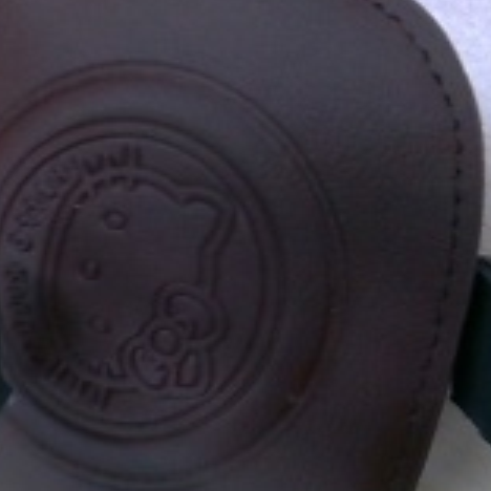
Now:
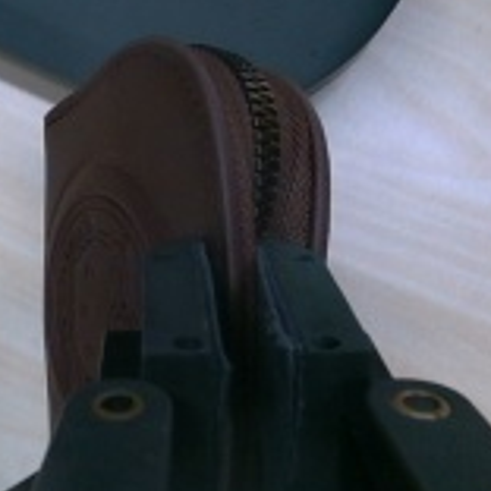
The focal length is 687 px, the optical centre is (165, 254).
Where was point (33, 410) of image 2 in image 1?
hidden
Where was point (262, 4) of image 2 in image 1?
out of view
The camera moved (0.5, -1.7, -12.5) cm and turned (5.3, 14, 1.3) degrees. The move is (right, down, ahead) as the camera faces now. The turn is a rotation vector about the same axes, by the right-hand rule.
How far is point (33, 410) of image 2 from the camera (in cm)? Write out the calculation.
In image 1: hidden, so can't triangulate
Estimated depth ~ 25.2 cm
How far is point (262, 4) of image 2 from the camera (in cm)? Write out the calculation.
In image 1: out of view, so can't triangulate
Estimated depth ~ 23.9 cm
